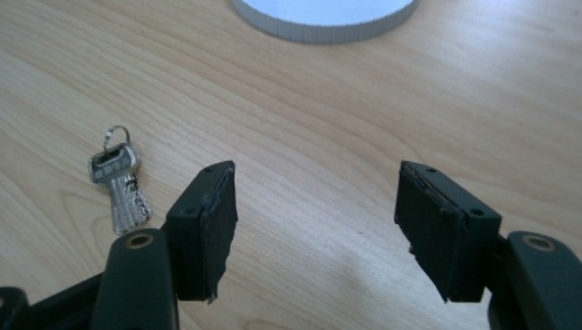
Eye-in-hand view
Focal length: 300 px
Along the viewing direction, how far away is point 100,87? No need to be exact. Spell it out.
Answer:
Twenty-one centimetres
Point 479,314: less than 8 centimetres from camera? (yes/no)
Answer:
No
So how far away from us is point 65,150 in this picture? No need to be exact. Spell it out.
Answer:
Eighteen centimetres
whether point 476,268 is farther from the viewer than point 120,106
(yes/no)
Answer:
No
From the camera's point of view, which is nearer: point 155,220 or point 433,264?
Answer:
Point 433,264
